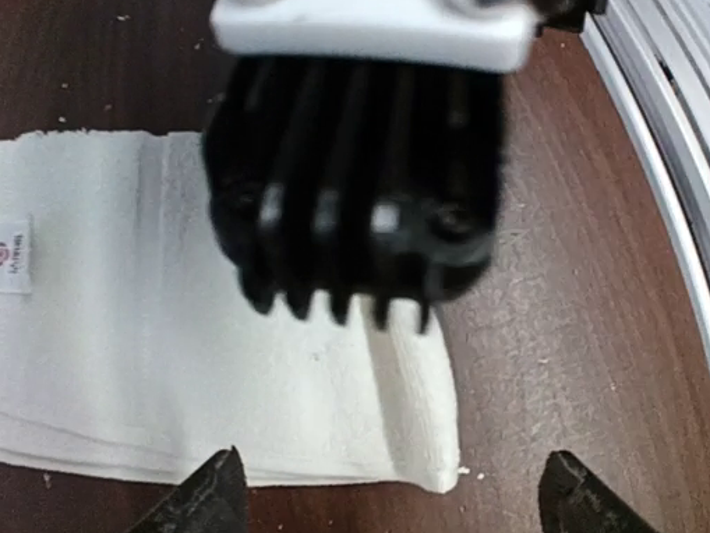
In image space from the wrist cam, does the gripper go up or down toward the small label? up
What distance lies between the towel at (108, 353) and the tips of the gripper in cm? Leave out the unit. 11.9
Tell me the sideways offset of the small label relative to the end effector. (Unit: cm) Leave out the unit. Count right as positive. -17.0
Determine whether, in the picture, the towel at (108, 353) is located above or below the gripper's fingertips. above
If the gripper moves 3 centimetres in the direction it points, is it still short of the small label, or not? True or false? true
